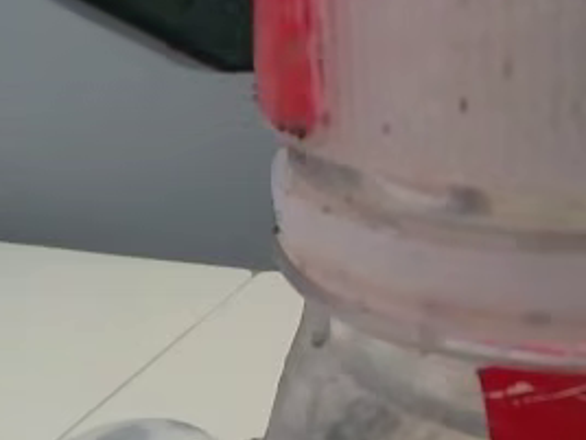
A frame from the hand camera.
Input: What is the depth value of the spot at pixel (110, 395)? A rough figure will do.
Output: Approx. 18in
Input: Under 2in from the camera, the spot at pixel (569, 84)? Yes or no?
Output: No
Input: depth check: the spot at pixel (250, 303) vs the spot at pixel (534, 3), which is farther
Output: The spot at pixel (250, 303)
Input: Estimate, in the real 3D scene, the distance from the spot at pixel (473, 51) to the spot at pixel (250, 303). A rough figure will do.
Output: Approx. 20in
